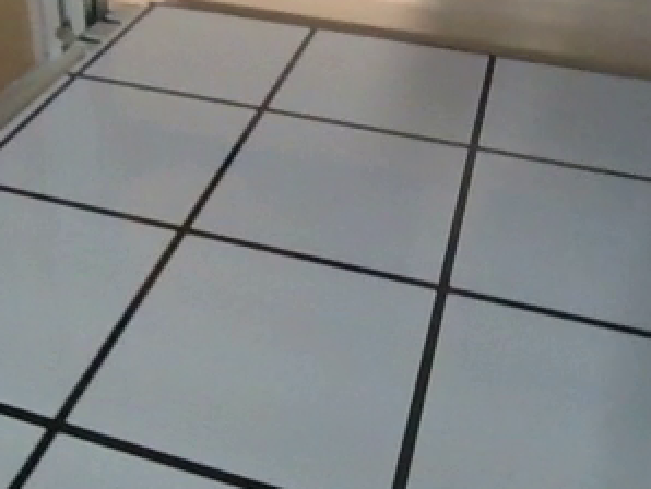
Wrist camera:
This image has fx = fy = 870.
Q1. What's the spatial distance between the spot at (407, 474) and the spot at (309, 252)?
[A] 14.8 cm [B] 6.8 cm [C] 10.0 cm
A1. C

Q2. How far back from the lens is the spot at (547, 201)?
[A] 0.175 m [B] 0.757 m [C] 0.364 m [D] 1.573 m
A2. C

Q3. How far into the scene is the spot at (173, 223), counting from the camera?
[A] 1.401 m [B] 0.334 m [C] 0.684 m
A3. B

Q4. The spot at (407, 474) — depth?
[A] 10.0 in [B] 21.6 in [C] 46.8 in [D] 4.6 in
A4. A

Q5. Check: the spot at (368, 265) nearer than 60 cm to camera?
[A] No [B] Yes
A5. B

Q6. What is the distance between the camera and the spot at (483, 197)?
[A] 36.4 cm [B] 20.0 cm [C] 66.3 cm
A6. A

